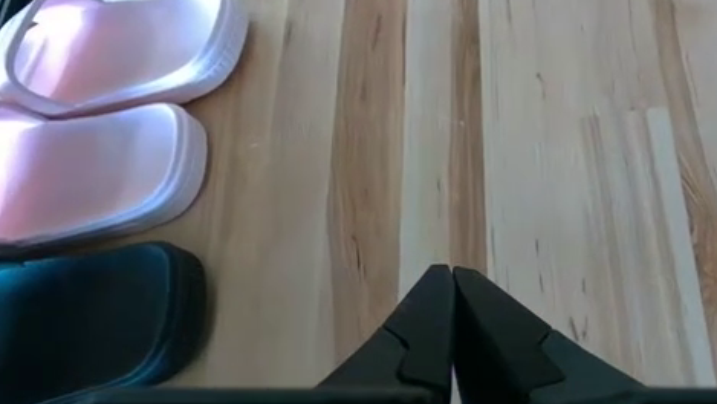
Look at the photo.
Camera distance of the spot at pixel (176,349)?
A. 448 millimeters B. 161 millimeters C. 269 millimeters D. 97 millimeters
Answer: C
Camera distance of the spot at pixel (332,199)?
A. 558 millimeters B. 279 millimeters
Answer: B
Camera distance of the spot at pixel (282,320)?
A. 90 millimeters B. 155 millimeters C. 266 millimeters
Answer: C
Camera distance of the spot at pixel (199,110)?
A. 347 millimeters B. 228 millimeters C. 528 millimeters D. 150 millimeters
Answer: A
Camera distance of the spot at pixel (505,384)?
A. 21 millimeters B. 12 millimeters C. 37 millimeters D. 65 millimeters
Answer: D
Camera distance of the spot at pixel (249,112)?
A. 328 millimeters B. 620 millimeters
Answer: A
